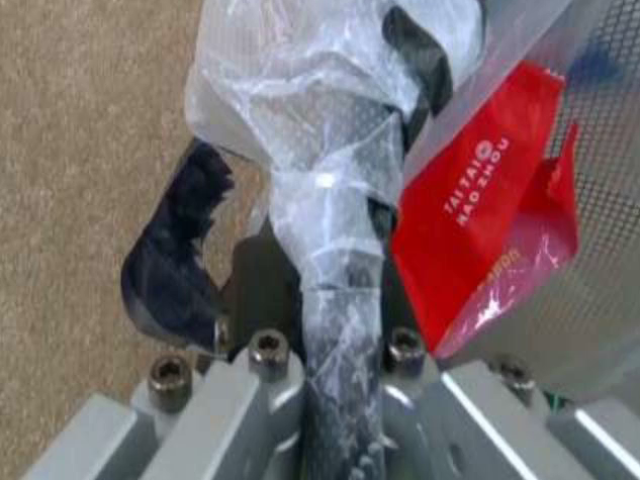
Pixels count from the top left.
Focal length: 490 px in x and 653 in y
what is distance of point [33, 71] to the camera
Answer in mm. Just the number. 351
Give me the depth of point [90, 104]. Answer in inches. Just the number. 14.2
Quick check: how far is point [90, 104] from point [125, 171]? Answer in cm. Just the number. 4.9
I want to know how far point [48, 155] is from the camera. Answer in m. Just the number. 0.341
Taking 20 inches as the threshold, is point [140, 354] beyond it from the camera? Nope
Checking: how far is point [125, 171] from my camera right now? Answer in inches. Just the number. 14.2
